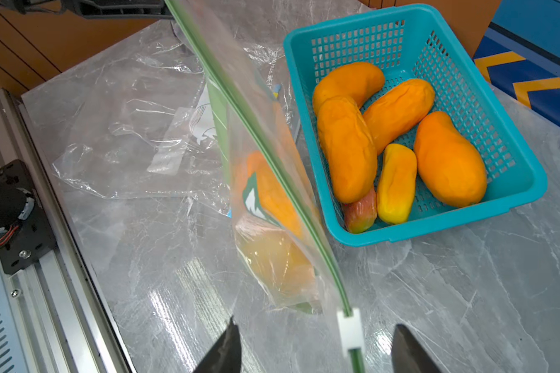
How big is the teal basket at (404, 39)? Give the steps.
Physical size ≈ 26.1 cm
Opposite edges: (307, 145), (495, 97)
Size in pixels = √((495 − 307)² + (145 − 97)²) = 194 px
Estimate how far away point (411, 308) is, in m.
0.37
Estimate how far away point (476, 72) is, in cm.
39.7
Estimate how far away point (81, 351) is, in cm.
36.8
